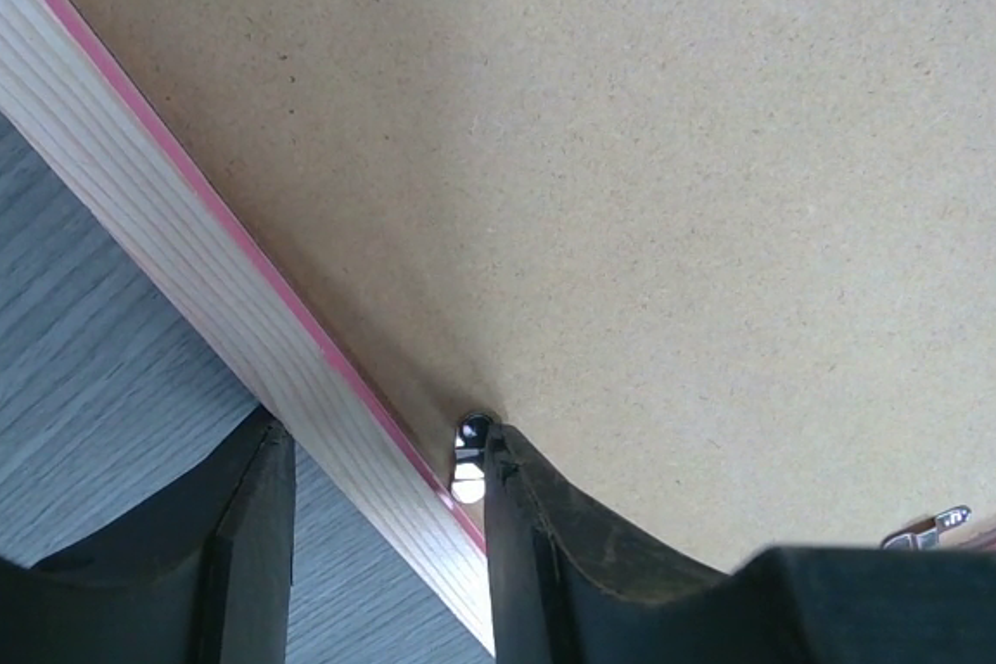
**Question:** how far forward must the claw go to be level with the board at pixel (929, 526)
**Answer:** 11 mm

**Question:** Camera view: the board at pixel (929, 526) left or right of the gripper?
**Answer:** right

